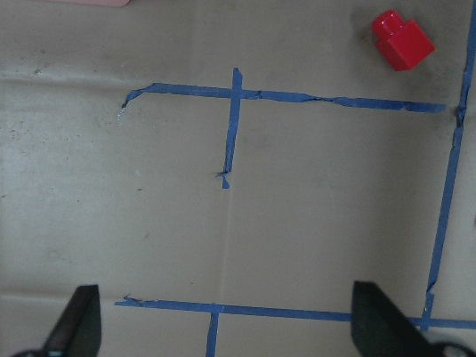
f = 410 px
how much sideways and how much vertical for the gripper to target the red block at x=403, y=44
Use centimeters. Answer: Right 18.8 cm, up 12.5 cm.
After going 18 cm forward, am I still short of the red block at x=403, y=44? Answer: Yes.
